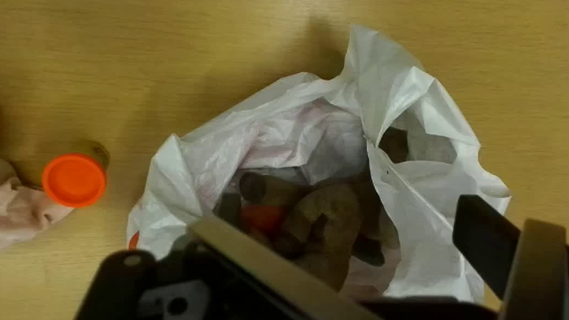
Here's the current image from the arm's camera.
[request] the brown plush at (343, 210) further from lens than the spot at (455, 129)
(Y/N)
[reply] Y
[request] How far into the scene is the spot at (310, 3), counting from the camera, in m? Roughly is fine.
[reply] approx. 0.38 m
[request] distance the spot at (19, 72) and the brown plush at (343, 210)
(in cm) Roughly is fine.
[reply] approx. 32 cm
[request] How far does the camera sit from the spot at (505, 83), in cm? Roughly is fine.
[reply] approx. 45 cm
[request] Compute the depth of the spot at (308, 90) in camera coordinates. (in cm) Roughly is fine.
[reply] approx. 36 cm
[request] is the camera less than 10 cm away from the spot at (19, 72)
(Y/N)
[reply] N
